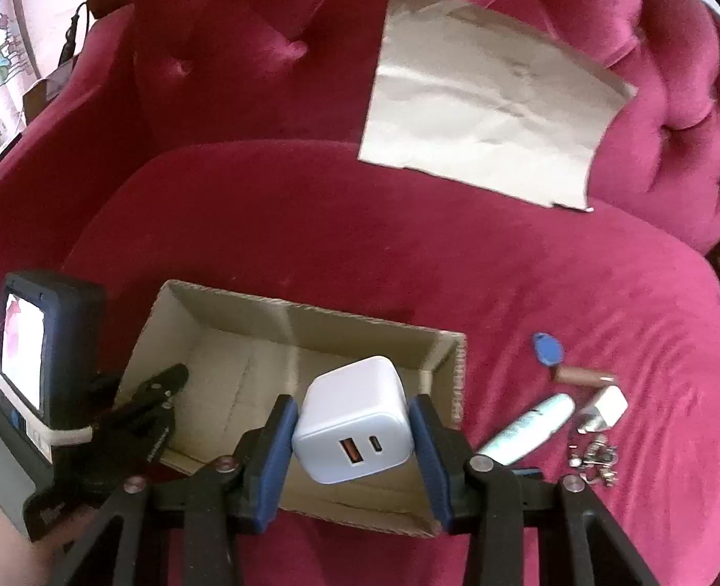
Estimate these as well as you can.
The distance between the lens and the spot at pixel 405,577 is 6.3 inches.
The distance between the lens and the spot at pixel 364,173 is 14.2 inches.
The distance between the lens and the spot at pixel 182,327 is 9.1 inches.
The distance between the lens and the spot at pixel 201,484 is 2.3 inches.
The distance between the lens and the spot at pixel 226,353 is 9.7 inches.
